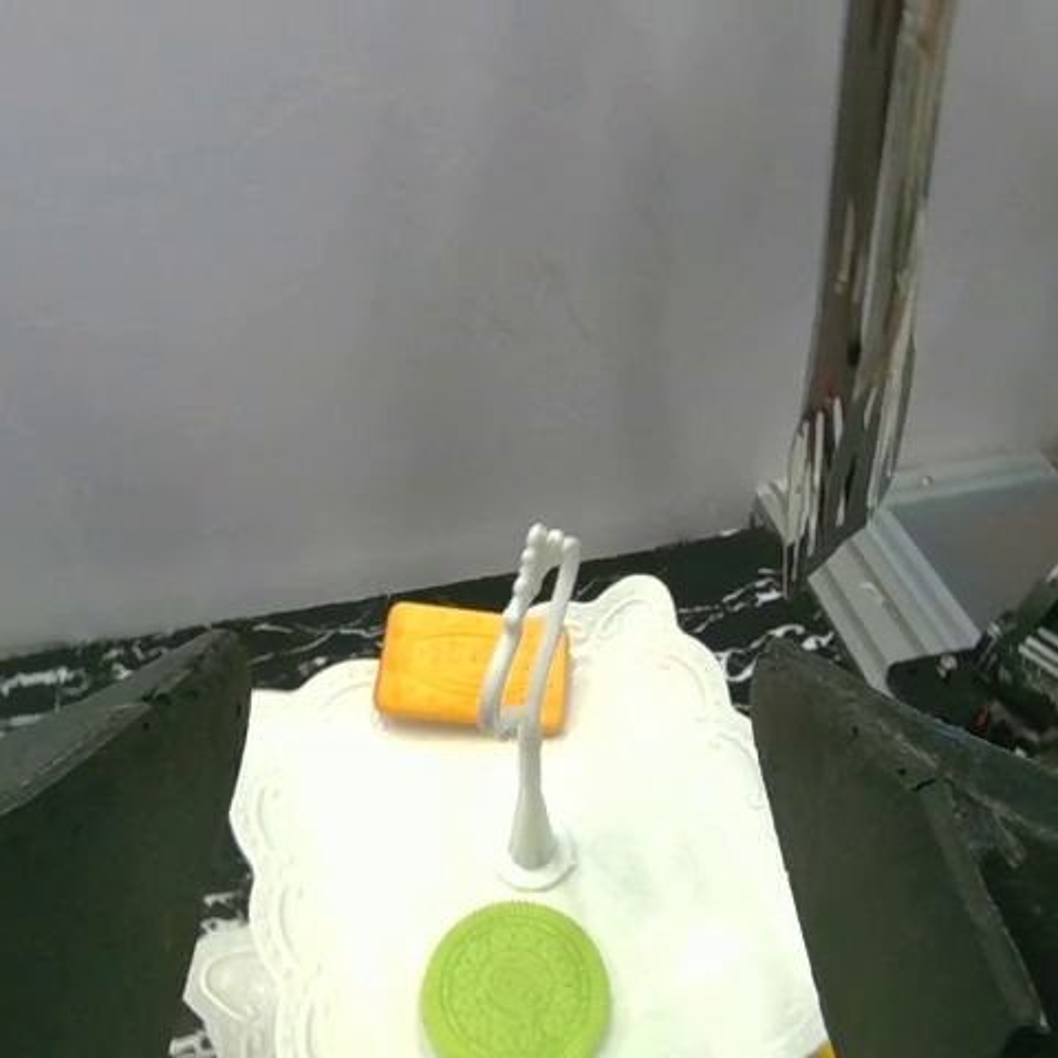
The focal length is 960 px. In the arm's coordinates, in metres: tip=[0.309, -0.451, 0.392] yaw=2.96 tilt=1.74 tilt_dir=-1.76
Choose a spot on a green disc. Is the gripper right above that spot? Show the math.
Green disc: at (512, 970)
Going straight down, the gripper lands at: (518, 978)
Error right in the image ≈ -0.001 m
Error up in the image ≈ 0.002 m
Image right, in the arm's axes = (cos(yaw), sin(yaw)) = (cos(2.96), sin(2.96)) = (-0.984, 0.181)
Image up, in the arm's axes = (-sin(yaw), cos(yaw)) = (-0.181, -0.984)
Move = error right · image right + error up · image up = -0.001 · (-0.984, 0.181) + 0.002 · (-0.181, -0.984) = (0.001, -0.002) m
Target = tip + move = (0.309, -0.451) + (0.001, -0.002) = (0.310, -0.453) m
Distance to move = √(0.001² + (-0.002)²) = 0.002 m
Lined up (within 0.02 m)? 0.002 < 0.02, so yes
